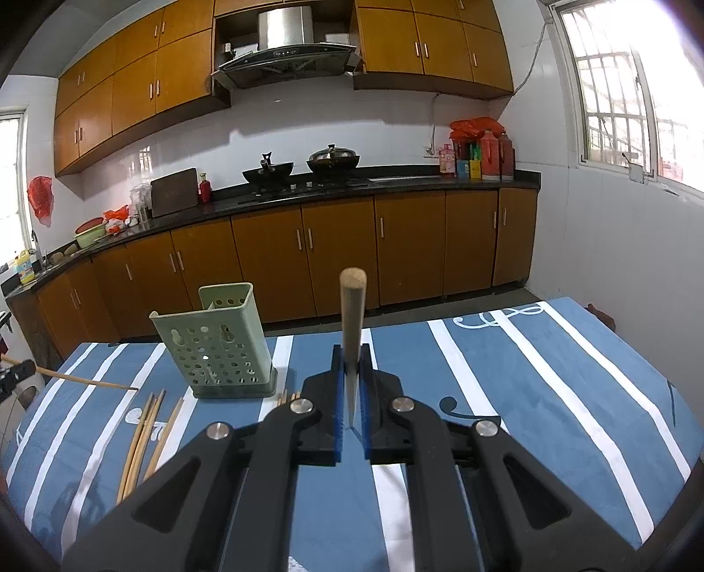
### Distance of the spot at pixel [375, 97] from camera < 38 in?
Nope.

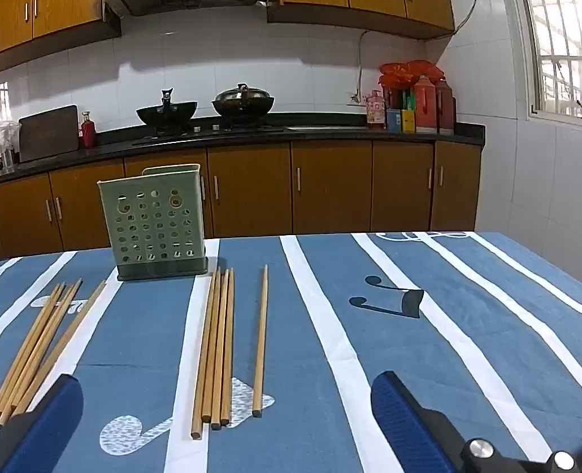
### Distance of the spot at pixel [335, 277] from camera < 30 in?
Yep.

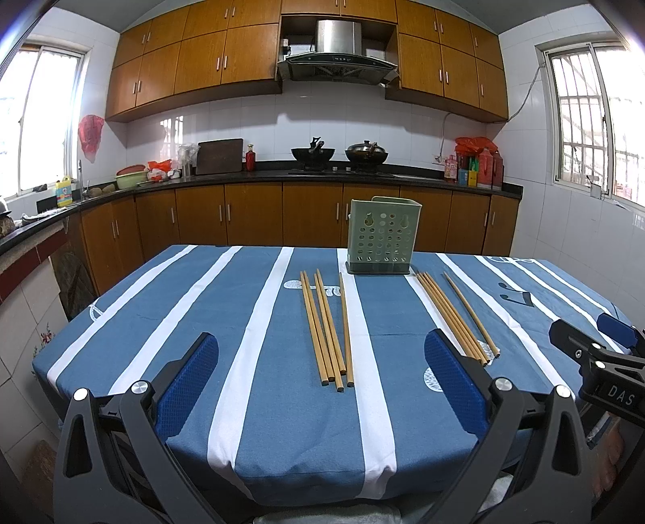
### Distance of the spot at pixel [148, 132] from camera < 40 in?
Nope.

